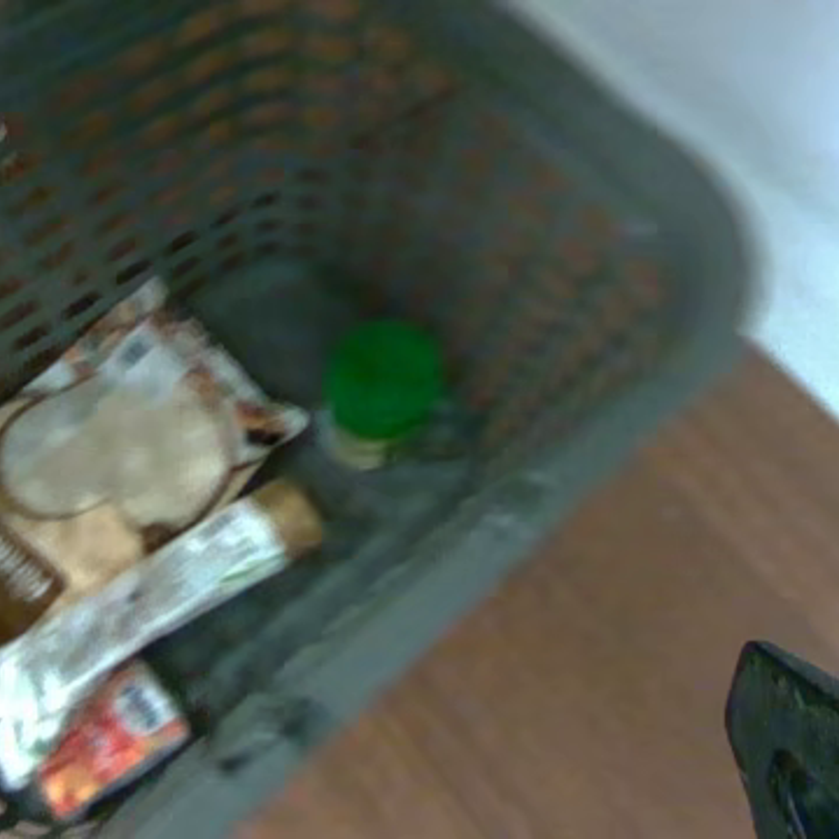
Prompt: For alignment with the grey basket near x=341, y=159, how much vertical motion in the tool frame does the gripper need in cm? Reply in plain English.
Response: Move 1.4 centimeters up.

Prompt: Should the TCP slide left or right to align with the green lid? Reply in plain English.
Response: I'd say right.

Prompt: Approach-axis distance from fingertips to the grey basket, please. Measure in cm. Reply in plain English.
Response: Roughly 40.4 centimeters.

